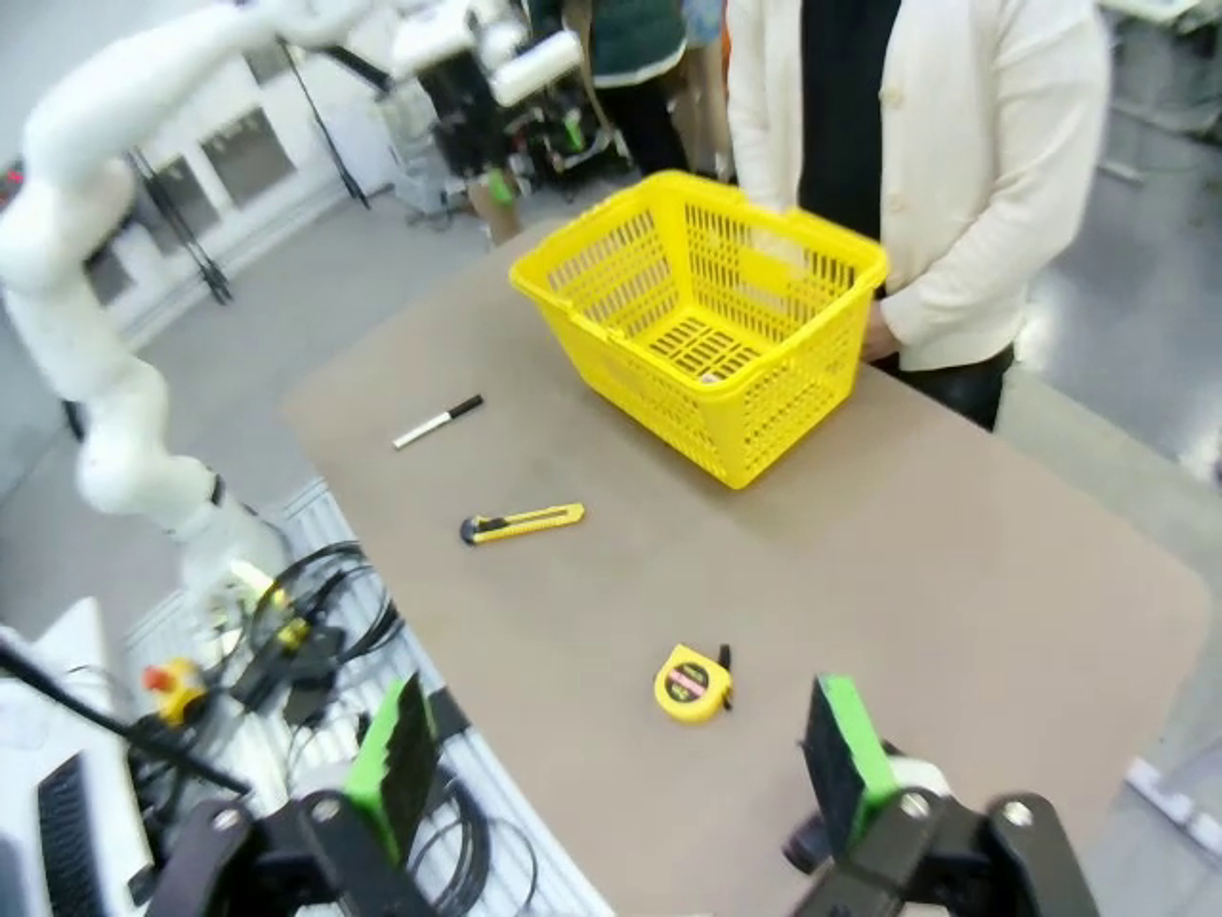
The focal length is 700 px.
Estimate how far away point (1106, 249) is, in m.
2.079
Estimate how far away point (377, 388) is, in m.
1.008
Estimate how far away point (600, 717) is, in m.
0.601
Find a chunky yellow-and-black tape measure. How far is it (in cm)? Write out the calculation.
Location: (692, 684)
Edges: (658, 675), (730, 700)
Size in pixels = sqrt((730 - 658)^2 + (700 - 675)^2) = 76 px
Physical size ≈ 6.6 cm
Depth = focal length * physical size / size in pixels = 700 * 6.6 / 76 = 60.8 cm
